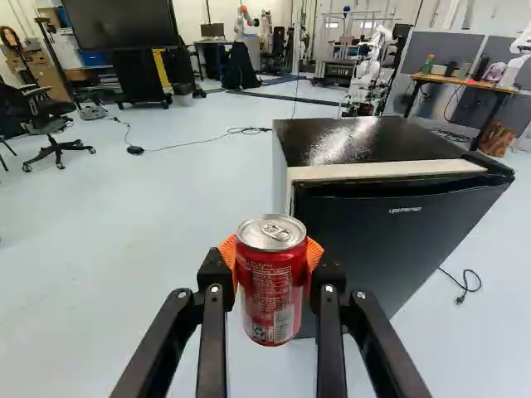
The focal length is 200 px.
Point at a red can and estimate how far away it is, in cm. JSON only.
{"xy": [272, 286], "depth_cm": 14.6}
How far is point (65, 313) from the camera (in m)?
0.899
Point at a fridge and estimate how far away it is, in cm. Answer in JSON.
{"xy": [390, 241], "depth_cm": 47.7}
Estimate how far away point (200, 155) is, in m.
2.205
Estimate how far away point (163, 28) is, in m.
2.780
